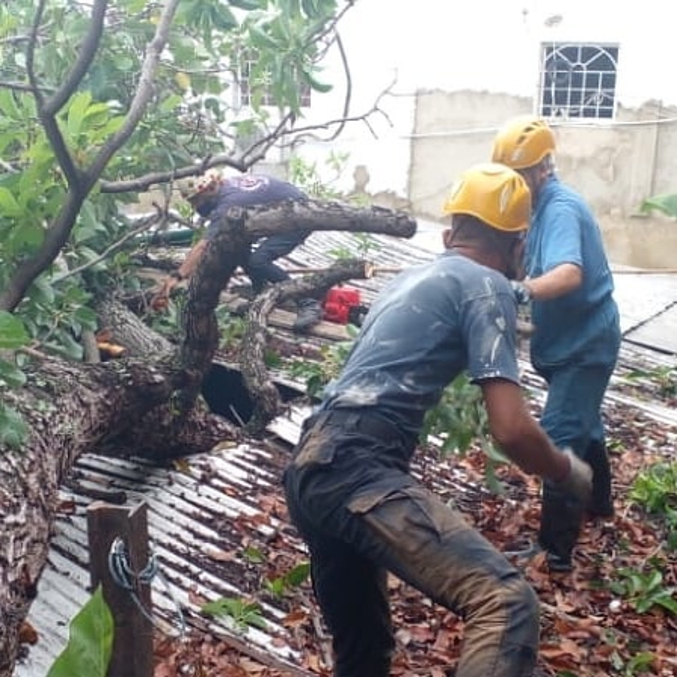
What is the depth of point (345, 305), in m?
8.070
